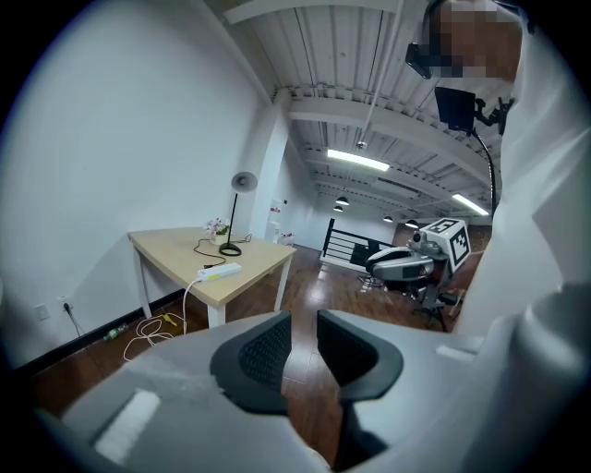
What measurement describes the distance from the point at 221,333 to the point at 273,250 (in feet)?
3.249

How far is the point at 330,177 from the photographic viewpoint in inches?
172.28

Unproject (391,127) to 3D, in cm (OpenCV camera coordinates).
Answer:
(123.2, -147.3, 132.8)

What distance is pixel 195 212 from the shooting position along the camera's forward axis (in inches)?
44.78

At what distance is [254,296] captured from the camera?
1.677m

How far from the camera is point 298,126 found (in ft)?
8.068

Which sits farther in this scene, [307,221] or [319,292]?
[307,221]

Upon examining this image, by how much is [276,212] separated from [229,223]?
1573 mm

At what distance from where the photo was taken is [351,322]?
0.071m

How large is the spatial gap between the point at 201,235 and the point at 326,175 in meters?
4.391

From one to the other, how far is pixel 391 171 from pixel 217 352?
403.3cm

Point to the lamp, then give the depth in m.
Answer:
(241, 182), 0.720 m

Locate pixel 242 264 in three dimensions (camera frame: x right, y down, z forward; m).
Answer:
(-0.277, 0.130, 0.676)

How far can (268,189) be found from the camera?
186.9 centimetres

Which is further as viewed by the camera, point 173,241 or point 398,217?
point 398,217

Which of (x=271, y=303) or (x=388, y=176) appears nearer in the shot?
(x=271, y=303)

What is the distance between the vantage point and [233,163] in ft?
4.521

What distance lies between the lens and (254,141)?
152.3 centimetres
